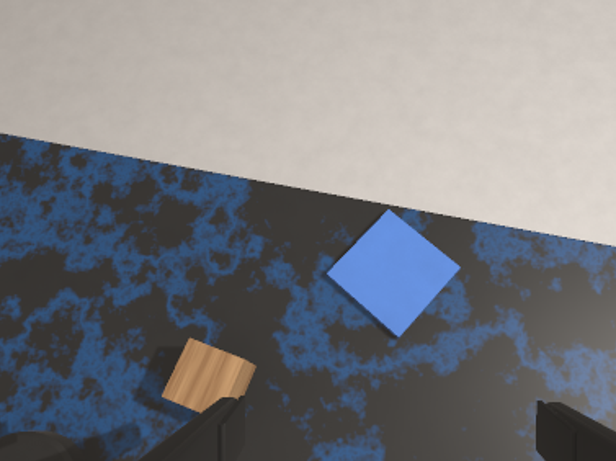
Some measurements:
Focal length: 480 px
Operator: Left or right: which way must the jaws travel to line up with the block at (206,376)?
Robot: left
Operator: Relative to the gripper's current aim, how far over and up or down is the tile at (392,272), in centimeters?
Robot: right: 2.1 cm and up: 2.7 cm
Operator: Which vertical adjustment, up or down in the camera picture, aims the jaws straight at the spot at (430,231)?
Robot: up
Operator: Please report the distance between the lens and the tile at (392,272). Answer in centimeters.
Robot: 39.0 cm
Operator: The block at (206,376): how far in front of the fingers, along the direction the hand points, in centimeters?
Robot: 19.1 cm
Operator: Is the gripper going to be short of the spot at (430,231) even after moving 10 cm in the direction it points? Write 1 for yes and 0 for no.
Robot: 1
